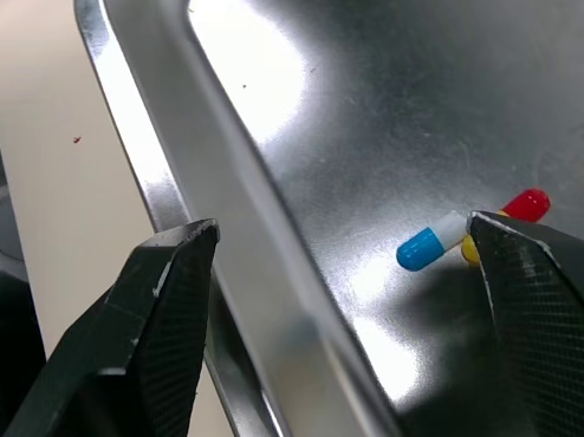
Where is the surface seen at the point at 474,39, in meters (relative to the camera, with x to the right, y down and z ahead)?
(0.052, -0.051, 0.128)

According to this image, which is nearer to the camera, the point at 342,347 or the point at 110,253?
the point at 342,347

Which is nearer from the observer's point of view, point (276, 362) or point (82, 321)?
point (82, 321)

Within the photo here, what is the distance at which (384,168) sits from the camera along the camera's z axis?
126 millimetres

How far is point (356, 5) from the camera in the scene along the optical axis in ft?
0.47

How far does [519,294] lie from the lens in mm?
81

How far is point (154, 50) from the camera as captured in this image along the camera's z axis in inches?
5.74

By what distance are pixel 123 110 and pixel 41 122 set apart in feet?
0.22

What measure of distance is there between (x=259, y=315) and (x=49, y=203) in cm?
9.5

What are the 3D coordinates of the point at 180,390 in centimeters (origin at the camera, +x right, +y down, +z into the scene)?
(-1.8, 2.8, 7.7)

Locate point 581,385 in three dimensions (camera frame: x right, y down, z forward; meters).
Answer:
(0.040, 0.023, 0.064)

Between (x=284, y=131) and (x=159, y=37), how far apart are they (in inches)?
2.15

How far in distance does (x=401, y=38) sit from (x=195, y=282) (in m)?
0.10

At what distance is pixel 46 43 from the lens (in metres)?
0.18

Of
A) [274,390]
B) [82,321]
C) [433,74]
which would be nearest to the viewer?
[82,321]

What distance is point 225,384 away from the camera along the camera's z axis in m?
0.10

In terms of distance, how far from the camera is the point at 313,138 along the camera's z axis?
13.4cm

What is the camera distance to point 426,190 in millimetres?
121

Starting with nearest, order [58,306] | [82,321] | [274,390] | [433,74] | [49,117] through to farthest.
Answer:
[82,321] < [274,390] < [433,74] < [58,306] < [49,117]

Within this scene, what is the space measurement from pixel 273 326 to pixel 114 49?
0.301ft

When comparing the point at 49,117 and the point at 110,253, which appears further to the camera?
the point at 49,117

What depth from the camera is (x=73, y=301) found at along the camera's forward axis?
148mm

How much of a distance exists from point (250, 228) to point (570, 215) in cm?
8.0
